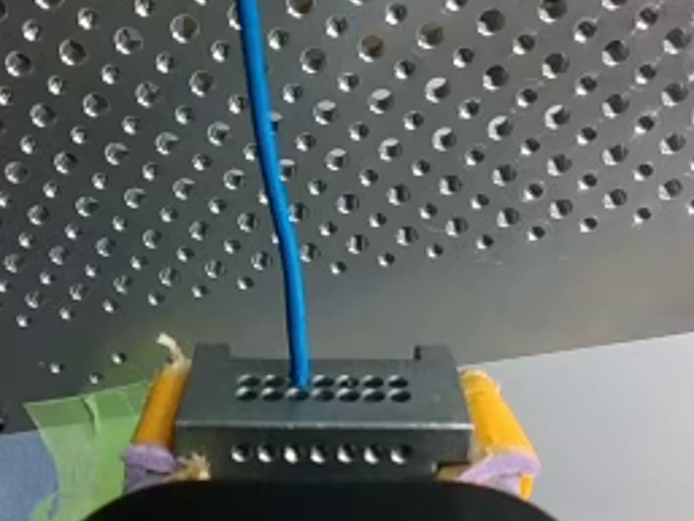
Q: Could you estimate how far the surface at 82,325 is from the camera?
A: Looks like 35.3 cm.
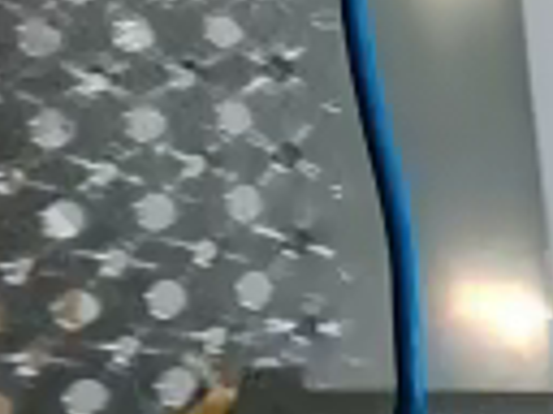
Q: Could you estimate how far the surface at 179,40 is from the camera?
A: Looks like 29.9 cm.
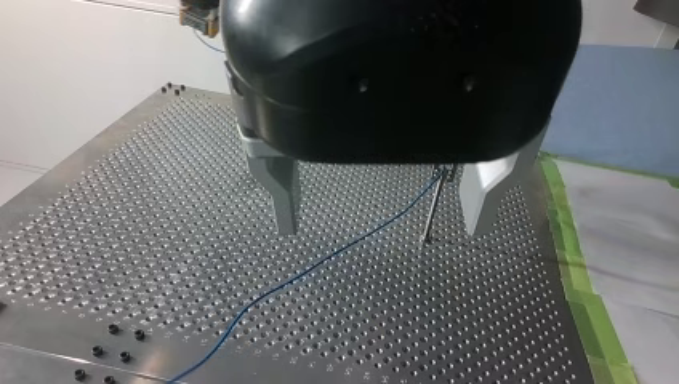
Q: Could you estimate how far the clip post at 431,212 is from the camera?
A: Looks like 69.8 cm.
